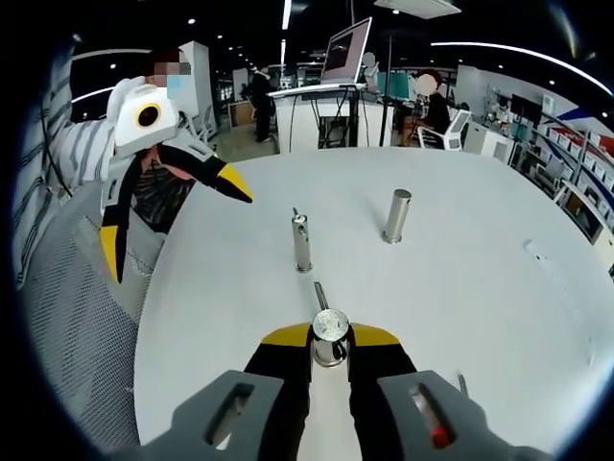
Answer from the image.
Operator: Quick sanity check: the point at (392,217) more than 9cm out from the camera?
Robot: yes
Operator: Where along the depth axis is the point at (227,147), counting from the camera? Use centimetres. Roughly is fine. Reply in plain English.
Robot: In camera coordinates, the point at (227,147) has a depth of 329cm.
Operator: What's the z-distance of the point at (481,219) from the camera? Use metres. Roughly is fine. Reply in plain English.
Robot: From where the picture was taken, the point at (481,219) is about 0.27m away.
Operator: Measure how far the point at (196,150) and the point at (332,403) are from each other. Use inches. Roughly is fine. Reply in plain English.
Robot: A string stretched from the point at (196,150) to the point at (332,403) would measure 11in.
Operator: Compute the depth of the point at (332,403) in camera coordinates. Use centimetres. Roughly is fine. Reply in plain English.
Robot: The point at (332,403) appears at a camera distance of 11cm.
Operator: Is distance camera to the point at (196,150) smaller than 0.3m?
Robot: yes
